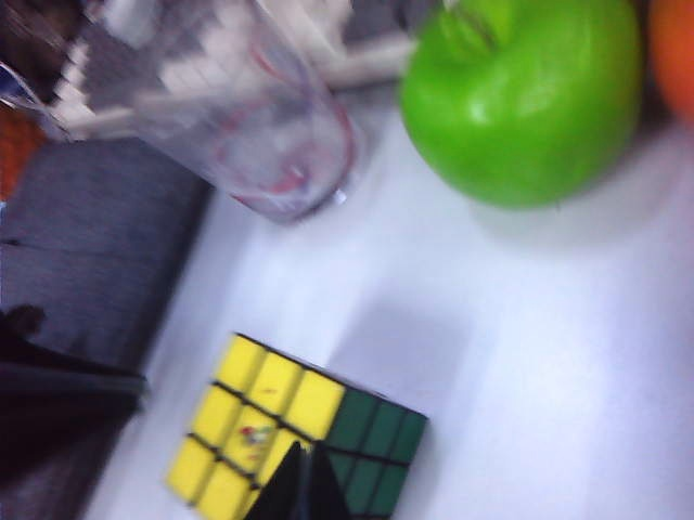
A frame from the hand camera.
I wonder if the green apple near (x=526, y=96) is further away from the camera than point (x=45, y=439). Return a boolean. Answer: False
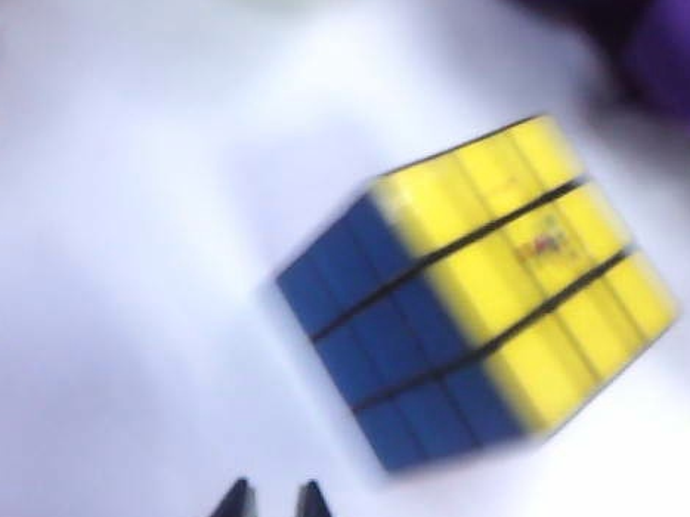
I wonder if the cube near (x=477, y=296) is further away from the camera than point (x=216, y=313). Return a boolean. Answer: False
